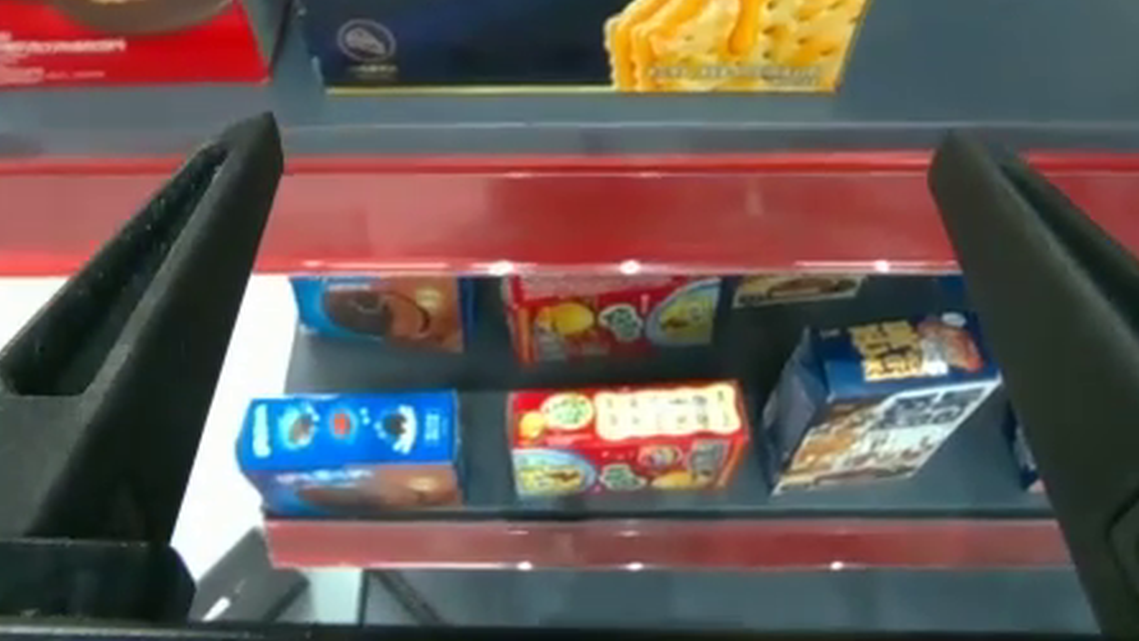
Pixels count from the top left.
Question: So how long's the dark blue cracker box @ (343, 453)?
Answer: approx. 11.9 centimeters

Question: What distance is the dark blue cracker box @ (343, 453) from the camera at?
Answer: approx. 44.5 centimeters

